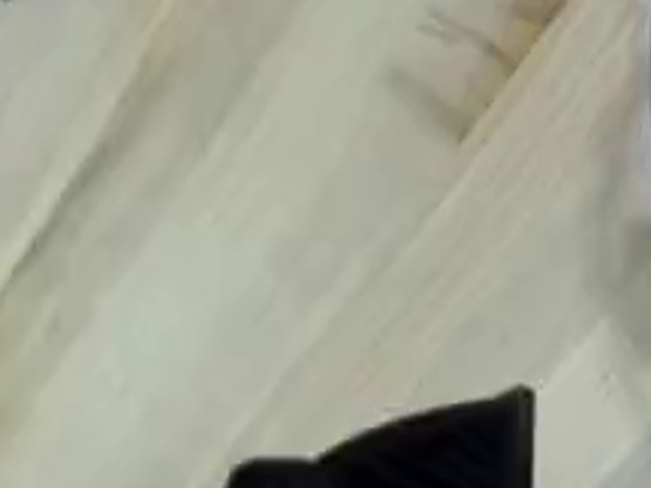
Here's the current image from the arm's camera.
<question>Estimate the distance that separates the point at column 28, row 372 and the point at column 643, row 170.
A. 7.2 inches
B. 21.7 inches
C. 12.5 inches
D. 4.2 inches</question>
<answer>C</answer>
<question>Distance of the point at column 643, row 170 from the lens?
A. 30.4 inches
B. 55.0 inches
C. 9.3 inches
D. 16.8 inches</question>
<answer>D</answer>
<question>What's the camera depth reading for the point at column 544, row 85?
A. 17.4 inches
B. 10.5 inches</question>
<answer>A</answer>
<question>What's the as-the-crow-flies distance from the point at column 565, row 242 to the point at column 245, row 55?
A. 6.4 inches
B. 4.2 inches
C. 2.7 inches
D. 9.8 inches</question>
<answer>A</answer>
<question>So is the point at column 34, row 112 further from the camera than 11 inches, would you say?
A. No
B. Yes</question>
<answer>B</answer>
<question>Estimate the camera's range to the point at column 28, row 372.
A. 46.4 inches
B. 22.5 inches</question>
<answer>B</answer>
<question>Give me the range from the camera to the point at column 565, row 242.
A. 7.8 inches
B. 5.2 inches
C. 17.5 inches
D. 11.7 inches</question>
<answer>C</answer>
